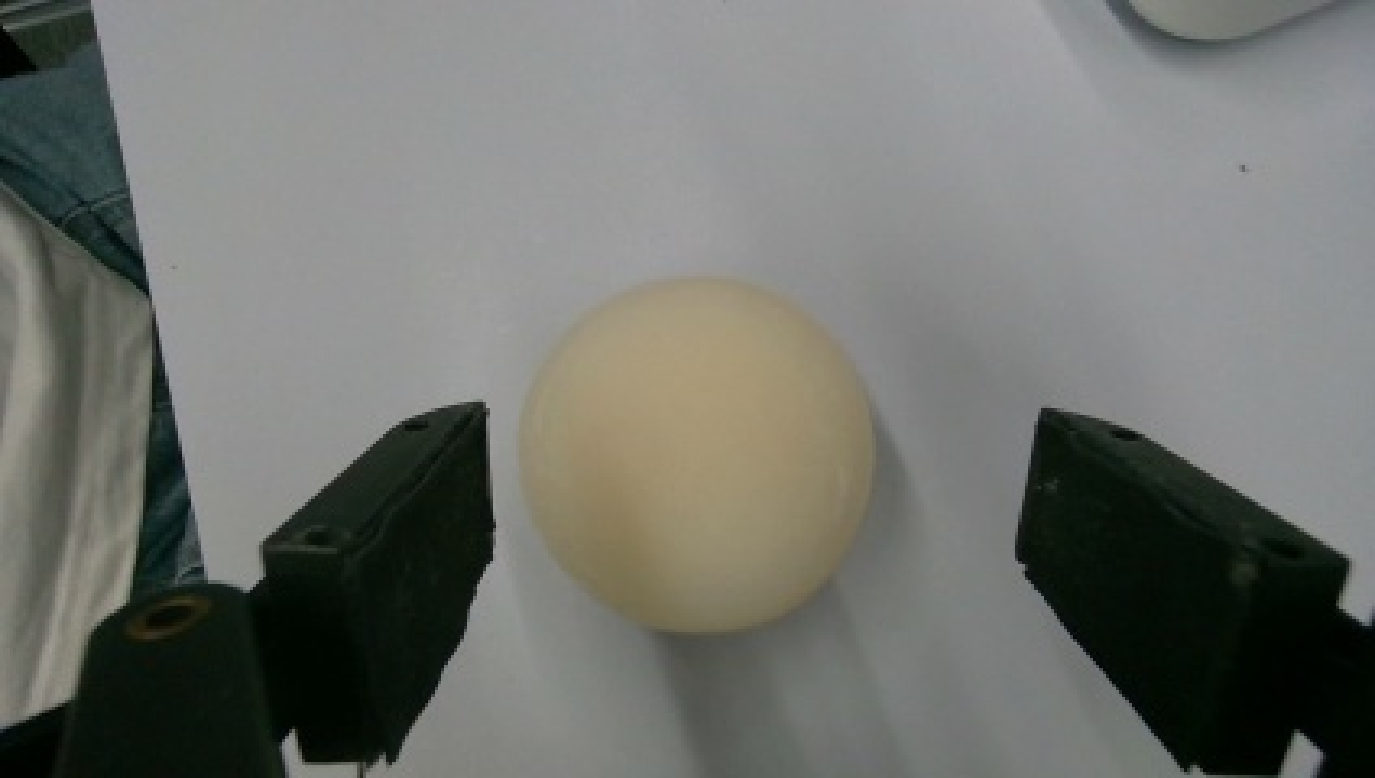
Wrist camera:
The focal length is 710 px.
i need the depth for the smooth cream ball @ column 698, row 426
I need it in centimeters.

It's about 12.5 cm away.

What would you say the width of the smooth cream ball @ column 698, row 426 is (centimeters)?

It measures about 6.5 cm.

